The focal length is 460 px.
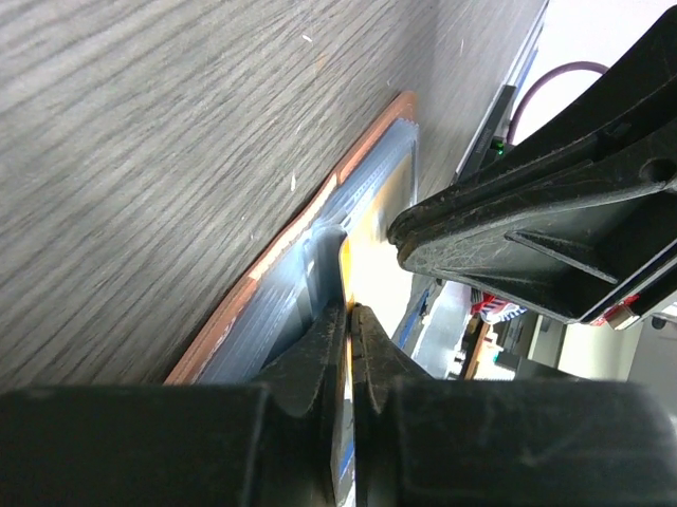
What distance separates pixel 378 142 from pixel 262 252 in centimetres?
6.2

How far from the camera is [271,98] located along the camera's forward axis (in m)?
0.096

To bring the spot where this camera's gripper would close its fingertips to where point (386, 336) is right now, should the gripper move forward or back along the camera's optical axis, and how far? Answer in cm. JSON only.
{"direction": "back", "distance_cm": 4.0}

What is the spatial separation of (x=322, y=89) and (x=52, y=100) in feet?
0.226

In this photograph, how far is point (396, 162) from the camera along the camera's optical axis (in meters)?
0.152

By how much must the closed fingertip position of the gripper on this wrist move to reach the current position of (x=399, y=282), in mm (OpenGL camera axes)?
(25, 6, -54)

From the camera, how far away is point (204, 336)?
0.312ft

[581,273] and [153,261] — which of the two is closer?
[153,261]

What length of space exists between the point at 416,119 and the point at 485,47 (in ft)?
0.423

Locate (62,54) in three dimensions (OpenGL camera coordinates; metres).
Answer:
(-0.033, 0.024, -0.055)

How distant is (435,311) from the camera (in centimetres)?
39.0

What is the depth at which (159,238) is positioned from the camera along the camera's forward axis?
0.256 feet

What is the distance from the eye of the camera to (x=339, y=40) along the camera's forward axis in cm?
11.4

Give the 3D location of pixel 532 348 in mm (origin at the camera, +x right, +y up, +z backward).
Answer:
(1754, -853, -4051)

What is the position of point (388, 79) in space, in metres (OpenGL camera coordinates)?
(0.017, 0.058, -0.152)

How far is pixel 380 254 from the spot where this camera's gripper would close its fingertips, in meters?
0.027

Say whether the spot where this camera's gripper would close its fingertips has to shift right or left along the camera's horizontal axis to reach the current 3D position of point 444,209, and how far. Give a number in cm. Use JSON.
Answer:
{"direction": "right", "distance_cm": 3.2}

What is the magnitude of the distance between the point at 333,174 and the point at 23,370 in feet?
0.295

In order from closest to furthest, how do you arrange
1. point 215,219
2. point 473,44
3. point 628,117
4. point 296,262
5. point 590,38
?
point 215,219
point 296,262
point 628,117
point 473,44
point 590,38

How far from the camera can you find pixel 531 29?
0.471 meters

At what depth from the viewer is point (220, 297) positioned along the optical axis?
0.100 metres

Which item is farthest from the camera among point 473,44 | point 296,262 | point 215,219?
point 473,44

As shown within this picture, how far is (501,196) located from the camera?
14.0cm

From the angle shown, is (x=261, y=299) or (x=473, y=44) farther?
(x=473, y=44)

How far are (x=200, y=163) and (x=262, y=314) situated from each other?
0.038 metres

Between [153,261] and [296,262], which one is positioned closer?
[153,261]

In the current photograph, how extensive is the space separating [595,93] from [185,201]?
0.143 m
